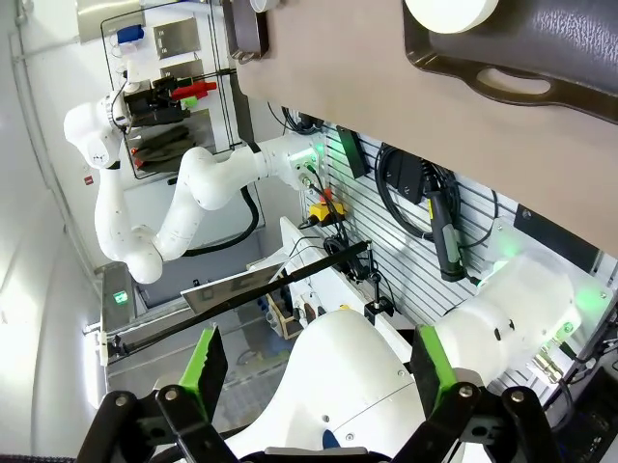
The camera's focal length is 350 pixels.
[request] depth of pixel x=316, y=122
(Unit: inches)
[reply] 38.4 inches.
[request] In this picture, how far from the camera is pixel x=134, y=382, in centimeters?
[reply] 361.0 centimeters.
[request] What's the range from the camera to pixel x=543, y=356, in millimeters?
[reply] 446 millimeters.
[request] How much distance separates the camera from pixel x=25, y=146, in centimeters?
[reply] 285.1 centimeters.
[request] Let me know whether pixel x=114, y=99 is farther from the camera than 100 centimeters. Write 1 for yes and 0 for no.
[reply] 0
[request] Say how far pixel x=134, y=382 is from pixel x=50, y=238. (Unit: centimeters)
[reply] 198.3 centimeters.
